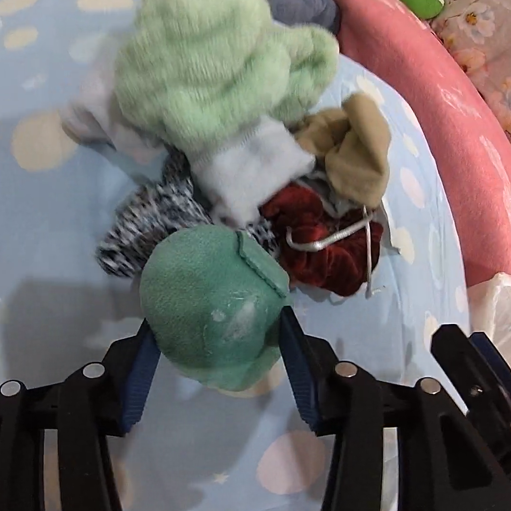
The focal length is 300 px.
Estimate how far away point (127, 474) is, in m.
0.112
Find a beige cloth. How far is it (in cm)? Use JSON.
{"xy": [353, 149], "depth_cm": 13.7}
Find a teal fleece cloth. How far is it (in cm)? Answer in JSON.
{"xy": [212, 303], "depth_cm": 10.1}
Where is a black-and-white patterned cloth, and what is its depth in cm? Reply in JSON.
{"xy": [150, 222], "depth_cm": 13.7}
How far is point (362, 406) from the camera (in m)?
0.061
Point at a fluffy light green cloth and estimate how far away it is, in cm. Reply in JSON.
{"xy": [212, 58], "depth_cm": 9.6}
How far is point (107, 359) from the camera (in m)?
0.084
